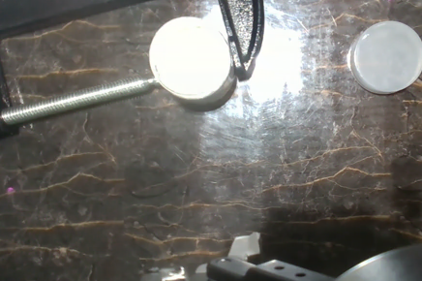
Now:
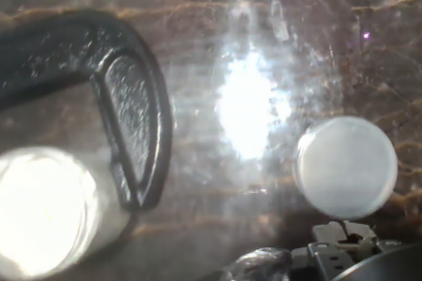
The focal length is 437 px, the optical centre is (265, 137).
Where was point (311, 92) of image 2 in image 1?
[366, 5]
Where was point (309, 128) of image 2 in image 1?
[362, 31]
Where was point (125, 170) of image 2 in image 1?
[236, 46]
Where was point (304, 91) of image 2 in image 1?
[361, 4]
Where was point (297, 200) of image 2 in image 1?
[350, 80]
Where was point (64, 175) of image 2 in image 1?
[212, 36]
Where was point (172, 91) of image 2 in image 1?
out of view
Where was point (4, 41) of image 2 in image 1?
out of view
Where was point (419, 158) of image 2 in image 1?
out of view
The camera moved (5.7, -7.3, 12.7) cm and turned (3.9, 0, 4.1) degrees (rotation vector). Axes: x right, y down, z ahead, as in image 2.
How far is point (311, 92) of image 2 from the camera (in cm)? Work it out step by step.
Match in image 1: (366, 5)
Lens distortion: small
Corrected for the turn = (366, 5) rotated by (-3.9, 0, -4.1) degrees = (356, 30)
Disparity in y = 30 − 92 = -62 px
Pixels from centre = 30 − 137 = -107 px
Depth = (focal length × move down − pixels from centre × move ahead) ÷ disparity = (437 × (-7.3) − (-107) × 12.7) ÷ (-62) = (-3190.1 − (-1358.9)) ÷ (-62) = -1831.2 ÷ (-62) = 29.5 cm
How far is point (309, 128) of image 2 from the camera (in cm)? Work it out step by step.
Match in image 1: (362, 31)
Lens distortion: small
Corrected for the turn = (362, 31) rotated by (-3.9, 0, -4.1) degrees = (354, 55)
Disparity in y = 55 − 128 = -73 px
Pixels from centre = 55 − 137 = -82 px
Depth = (focal length × move down − pixels from centre × move ahead) ÷ disparity = (437 × (-7.3) − (-82) × 12.7) ÷ (-73) = (-3190.1 − (-1041.4)) ÷ (-73) = -2148.7 ÷ (-73) = 29.4 cm
